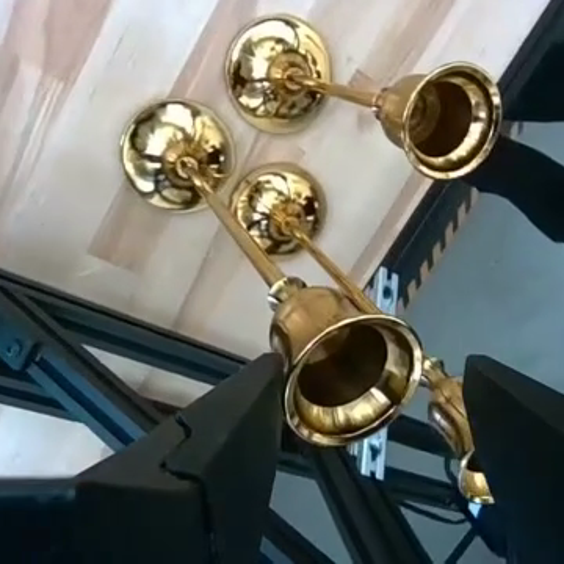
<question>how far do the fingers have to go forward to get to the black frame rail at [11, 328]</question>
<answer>Roughly 13.6 cm.</answer>
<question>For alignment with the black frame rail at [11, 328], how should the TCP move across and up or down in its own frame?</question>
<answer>Shift 17.2 cm to the left and 5.2 cm down.</answer>
